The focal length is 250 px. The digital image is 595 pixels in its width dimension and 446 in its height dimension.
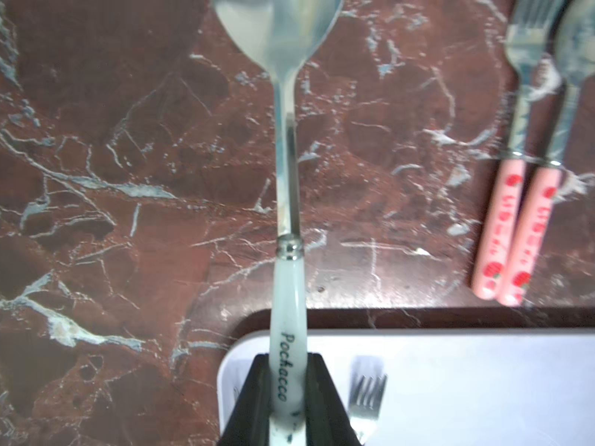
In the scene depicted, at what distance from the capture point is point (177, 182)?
15.2cm

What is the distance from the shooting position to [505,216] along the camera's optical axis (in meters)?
0.15

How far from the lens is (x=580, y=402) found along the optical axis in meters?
0.19

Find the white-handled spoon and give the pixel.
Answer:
(286, 155)

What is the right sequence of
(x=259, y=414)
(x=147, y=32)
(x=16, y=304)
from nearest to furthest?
1. (x=259, y=414)
2. (x=147, y=32)
3. (x=16, y=304)

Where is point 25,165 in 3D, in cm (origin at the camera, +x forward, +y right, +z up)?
(14.6, -16.8, 3.3)

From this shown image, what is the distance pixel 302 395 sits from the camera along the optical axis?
3.42 inches

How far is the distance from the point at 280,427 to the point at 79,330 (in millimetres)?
170

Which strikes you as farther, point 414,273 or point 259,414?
point 414,273

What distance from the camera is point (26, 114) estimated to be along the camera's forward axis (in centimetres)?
14.0

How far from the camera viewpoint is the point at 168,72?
13.9 centimetres

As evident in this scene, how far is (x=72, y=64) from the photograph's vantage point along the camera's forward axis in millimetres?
136

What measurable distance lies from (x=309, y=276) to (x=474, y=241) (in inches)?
4.30

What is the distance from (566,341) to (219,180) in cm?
25.7

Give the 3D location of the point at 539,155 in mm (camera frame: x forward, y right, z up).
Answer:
(159, 147, 39)

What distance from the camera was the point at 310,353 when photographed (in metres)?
0.09

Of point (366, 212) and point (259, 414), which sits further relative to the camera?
point (366, 212)

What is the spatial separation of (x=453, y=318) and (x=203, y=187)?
0.19m
